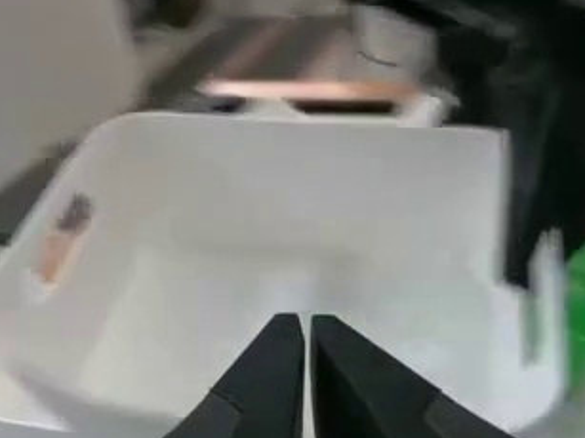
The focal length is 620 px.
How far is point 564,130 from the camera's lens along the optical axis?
0.208 m

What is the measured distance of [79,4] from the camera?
15.78 inches

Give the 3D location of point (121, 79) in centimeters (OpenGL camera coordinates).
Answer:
(-12.7, 10.3, -44.8)

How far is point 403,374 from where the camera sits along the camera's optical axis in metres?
0.080

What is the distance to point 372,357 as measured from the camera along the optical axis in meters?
0.086

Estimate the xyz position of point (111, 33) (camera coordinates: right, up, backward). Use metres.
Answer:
(-0.129, 0.131, -0.431)

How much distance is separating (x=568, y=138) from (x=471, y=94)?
1.663 ft

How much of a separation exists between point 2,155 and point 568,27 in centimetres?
35.6

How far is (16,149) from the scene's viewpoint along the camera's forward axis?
0.410 meters

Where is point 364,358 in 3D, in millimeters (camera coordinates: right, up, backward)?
(10, -19, -85)

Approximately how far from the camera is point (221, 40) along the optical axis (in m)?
3.693

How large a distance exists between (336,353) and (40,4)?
1.219ft

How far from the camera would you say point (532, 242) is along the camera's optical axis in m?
0.225

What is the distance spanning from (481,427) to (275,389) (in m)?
0.024

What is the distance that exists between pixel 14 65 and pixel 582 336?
1.277 ft

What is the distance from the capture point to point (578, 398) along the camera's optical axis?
41.1 cm

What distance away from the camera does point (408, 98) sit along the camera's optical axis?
780 mm
